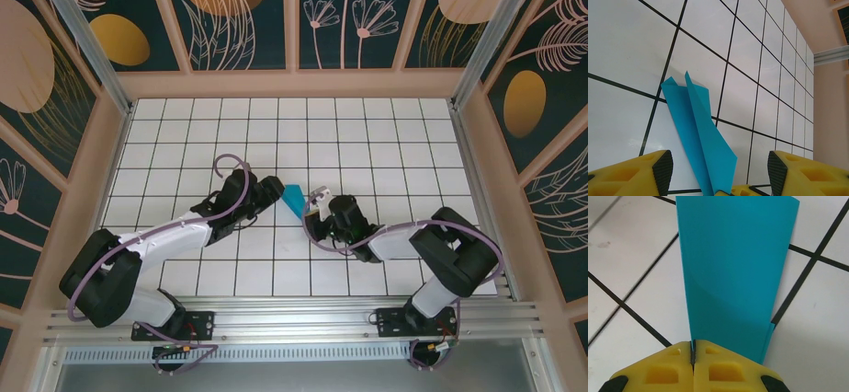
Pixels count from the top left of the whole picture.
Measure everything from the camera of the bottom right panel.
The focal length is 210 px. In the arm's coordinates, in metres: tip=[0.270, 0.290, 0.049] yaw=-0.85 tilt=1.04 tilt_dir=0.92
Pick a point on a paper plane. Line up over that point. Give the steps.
Paper plane: at (732, 262)
Spot straight below the gripper: (714, 366)
Error right in the image ≈ 0.020 m
Error up in the image ≈ 0.064 m
Image right, in the arm's axes = (cos(yaw), sin(yaw)) = (cos(-0.85), sin(-0.85)) = (0.660, -0.751)
Image up, in the arm's axes = (-sin(yaw), cos(yaw)) = (0.751, 0.660)
Move = error right · image right + error up · image up = 0.020 · (0.660, -0.751) + 0.064 · (0.751, 0.660) = (0.061, 0.027) m
Goal = tip + move = (0.270, 0.290) + (0.061, 0.027) = (0.331, 0.317) m
Distance to move = √(0.061² + 0.027²) = 0.067 m
Lined up before the move (within 0.02 m)? 0.067 ≥ 0.02, so no
